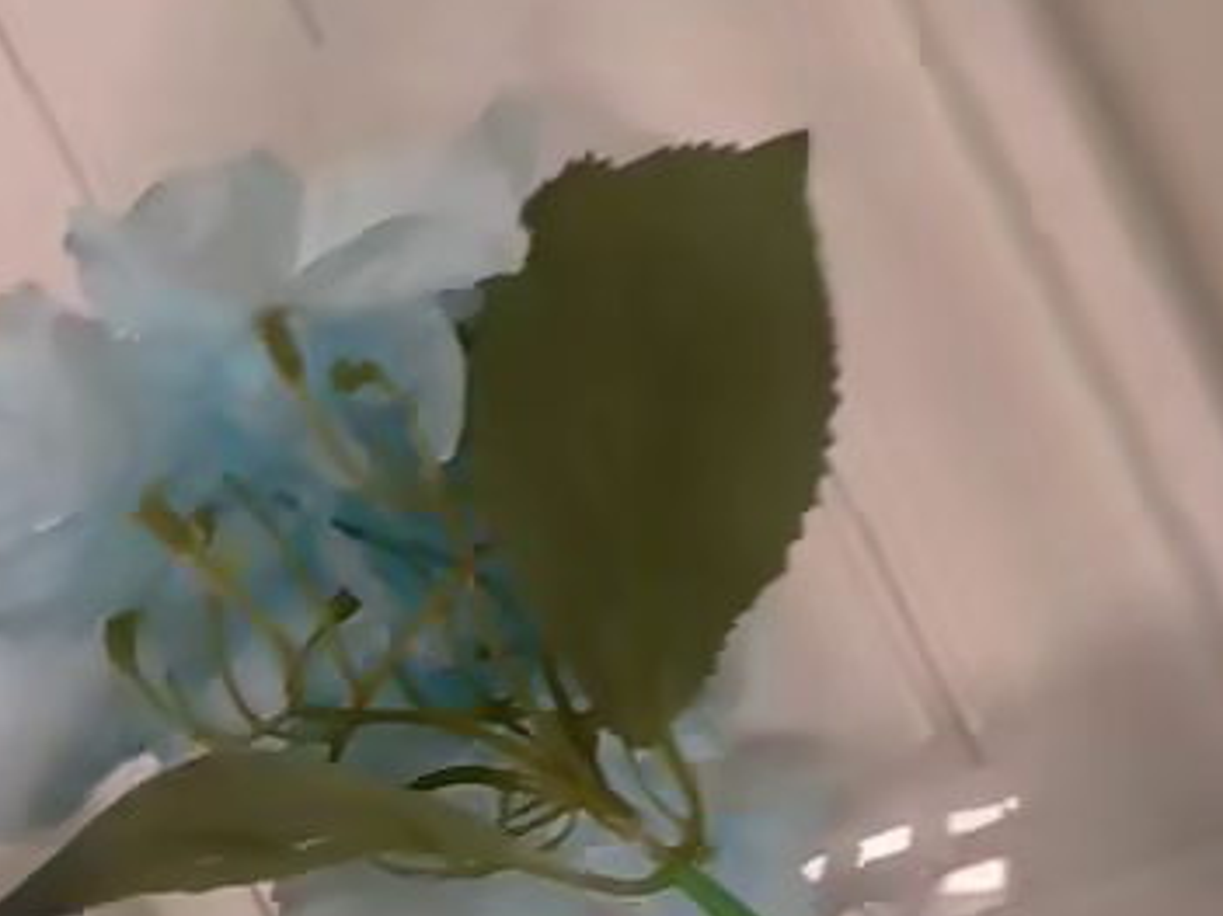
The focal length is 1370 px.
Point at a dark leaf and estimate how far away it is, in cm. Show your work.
Location: (656, 409)
Opposite edges: (624, 169), (683, 706)
Span in pixels = √((683 − 624)² + (706 − 169)²) = 540 px
Real span ≈ 10.6 cm
Depth = focal length × real span / span in pixels = 1370 × 10.6 / 540 = 26.9 cm
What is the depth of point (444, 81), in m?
0.272
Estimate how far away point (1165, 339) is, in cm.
25.0
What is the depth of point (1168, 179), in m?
0.254
